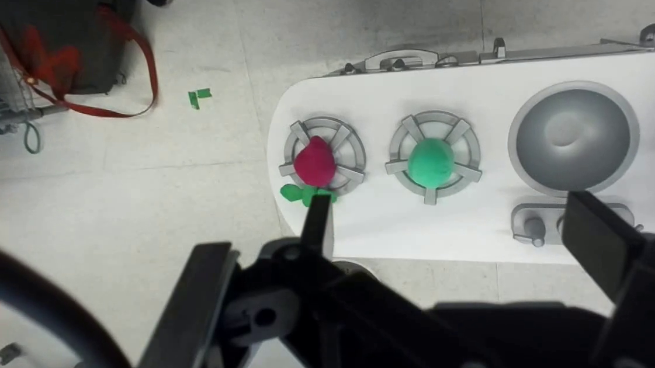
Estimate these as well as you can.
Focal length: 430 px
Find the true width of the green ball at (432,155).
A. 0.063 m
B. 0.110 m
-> A
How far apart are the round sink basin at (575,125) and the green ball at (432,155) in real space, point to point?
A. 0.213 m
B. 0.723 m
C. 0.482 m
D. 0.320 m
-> A
